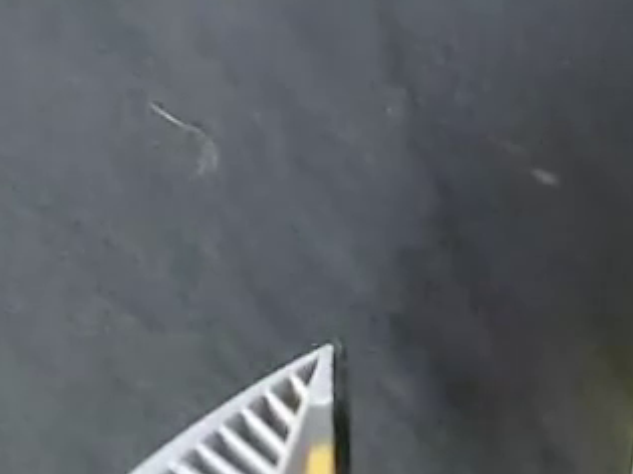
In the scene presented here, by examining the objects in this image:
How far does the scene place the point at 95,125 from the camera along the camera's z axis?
0.564ft

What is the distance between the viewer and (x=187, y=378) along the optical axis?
0.548 feet

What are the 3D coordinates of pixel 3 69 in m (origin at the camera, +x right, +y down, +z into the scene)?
(-0.060, -0.032, 0.182)

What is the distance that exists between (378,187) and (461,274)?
0.019m

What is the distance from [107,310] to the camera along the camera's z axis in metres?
0.175

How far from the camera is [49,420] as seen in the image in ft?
0.609

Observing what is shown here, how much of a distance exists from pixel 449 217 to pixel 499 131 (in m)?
0.016

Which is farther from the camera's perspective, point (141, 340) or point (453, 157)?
point (141, 340)

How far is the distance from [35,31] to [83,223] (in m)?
0.037

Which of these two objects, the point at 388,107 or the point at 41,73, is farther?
the point at 41,73

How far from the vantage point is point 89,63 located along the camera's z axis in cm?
17.1

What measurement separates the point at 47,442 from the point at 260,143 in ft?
0.257

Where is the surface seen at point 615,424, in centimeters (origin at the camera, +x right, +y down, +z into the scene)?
(4.4, 2.8, 13.1)

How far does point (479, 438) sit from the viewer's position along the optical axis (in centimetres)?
14.2

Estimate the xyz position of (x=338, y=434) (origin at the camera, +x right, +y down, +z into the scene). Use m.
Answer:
(0.003, 0.026, 0.120)

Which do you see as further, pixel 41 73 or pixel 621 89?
pixel 41 73

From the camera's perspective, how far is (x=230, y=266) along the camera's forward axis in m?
0.160

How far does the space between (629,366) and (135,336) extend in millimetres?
90

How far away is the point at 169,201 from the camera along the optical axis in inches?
6.50

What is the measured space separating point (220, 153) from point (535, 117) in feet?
0.183

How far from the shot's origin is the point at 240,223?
0.518 feet
